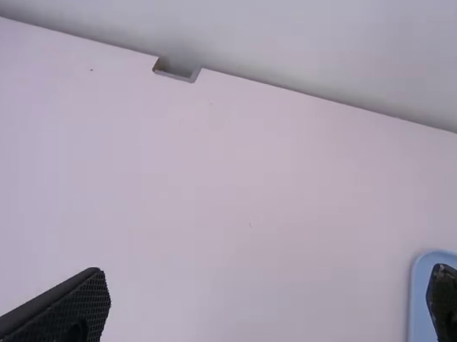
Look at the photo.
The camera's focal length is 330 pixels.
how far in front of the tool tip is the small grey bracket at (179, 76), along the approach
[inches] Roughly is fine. Approx. 16 in.
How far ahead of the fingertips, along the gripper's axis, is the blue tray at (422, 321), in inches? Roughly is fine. About 7 in along the axis.
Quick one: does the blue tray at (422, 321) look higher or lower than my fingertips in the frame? The blue tray at (422, 321) is lower in the frame.
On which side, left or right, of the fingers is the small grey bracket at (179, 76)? Going by the photo, left.
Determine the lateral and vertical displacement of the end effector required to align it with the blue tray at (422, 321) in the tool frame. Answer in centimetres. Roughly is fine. Go 16 cm right and 23 cm down.
